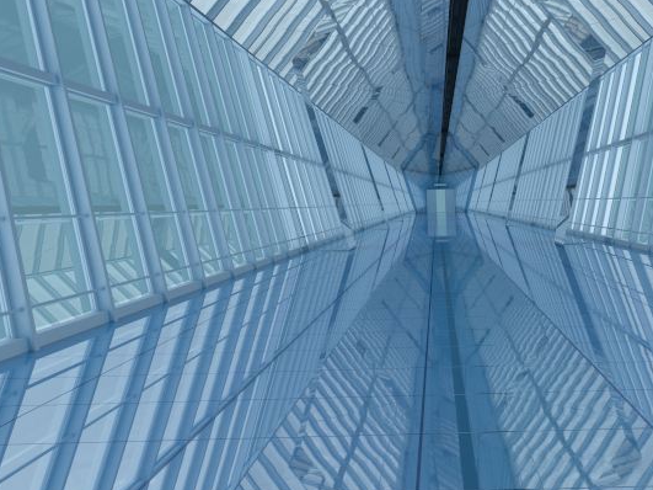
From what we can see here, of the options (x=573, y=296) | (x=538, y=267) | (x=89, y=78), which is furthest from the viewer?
(x=89, y=78)

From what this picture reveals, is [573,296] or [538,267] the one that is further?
[538,267]

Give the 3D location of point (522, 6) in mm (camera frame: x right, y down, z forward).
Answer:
(2900, -3357, 15324)

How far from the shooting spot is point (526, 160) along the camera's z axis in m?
43.3

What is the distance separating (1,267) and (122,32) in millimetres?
22285

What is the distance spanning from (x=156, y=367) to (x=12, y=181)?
22.7 metres

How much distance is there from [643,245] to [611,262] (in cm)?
400

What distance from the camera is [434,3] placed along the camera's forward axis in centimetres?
1423

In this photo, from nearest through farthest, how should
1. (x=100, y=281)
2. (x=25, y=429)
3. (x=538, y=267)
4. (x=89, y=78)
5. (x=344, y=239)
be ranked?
(x=25, y=429) < (x=100, y=281) < (x=538, y=267) < (x=344, y=239) < (x=89, y=78)

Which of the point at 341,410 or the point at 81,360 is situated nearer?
the point at 341,410

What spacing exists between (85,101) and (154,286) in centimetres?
1667

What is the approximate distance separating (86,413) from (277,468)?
1.71 m

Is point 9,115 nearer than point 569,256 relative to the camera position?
No

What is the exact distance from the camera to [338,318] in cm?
1015

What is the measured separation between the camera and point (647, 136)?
22216mm

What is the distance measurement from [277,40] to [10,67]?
12.5 meters

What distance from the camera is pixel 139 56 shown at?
1461 cm

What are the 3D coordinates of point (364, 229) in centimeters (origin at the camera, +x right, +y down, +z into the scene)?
(154, -62, 4463)

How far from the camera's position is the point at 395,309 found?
35.3 ft

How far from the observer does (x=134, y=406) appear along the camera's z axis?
6094 millimetres

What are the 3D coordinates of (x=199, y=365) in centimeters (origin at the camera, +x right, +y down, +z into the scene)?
(-81, 71, 753)

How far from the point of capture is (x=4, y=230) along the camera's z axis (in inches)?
340

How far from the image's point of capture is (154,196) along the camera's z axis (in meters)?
26.6
